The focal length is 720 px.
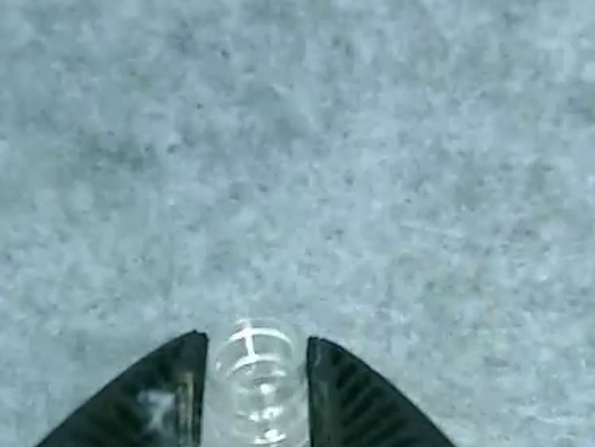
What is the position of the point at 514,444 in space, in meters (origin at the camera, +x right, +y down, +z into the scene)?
(0.051, 0.052, 0.168)

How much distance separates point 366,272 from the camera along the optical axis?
14.3 centimetres

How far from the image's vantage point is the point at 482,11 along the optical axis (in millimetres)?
112

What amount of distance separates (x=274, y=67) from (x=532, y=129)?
4.5 centimetres

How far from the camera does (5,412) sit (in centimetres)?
18.0

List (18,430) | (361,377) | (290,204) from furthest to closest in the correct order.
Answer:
(18,430)
(290,204)
(361,377)

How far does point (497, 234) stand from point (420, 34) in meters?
0.042

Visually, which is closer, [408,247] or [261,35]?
[261,35]

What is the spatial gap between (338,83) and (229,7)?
22 mm

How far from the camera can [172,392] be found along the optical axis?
0.350ft

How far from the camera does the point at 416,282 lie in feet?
0.470

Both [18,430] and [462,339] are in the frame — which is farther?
[18,430]

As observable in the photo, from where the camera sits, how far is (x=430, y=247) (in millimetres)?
138

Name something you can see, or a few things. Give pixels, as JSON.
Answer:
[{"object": "clear bottle", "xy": [253, 404]}]

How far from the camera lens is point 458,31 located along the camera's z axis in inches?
4.48

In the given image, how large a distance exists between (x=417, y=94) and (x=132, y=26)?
0.049m

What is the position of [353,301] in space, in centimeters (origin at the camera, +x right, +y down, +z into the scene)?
(1.2, 1.6, 14.8)

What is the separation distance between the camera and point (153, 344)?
0.161 metres
